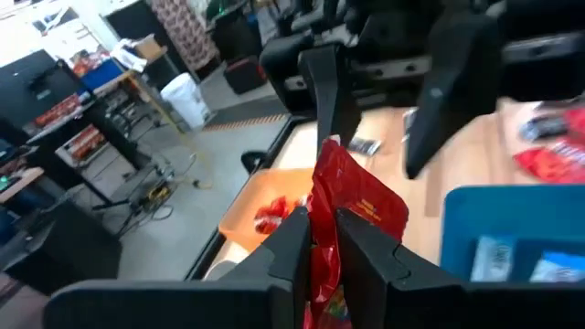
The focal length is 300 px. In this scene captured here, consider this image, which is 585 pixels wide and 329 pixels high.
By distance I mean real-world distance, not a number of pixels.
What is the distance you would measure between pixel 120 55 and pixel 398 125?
3787 mm

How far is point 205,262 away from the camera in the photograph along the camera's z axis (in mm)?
471

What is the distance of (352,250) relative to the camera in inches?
3.23

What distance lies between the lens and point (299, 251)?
7.1cm

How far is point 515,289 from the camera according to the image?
0.034 metres

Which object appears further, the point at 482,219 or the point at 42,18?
the point at 42,18

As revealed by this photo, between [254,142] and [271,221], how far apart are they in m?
2.500

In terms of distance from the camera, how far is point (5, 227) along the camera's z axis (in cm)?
221.2

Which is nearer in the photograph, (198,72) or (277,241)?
(277,241)

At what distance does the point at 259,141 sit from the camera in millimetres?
2873

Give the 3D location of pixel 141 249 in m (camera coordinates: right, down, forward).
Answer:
(-1.222, 0.657, 2.337)

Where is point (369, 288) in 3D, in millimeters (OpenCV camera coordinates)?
(18, 28, 69)

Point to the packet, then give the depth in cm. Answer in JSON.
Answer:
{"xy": [356, 206], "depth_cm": 11.0}

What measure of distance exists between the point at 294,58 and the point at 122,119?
12.529ft

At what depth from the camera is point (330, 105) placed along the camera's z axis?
0.555 ft

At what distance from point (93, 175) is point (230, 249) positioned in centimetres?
442.1

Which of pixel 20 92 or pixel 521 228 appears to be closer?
pixel 521 228

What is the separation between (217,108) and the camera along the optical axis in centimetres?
431.5
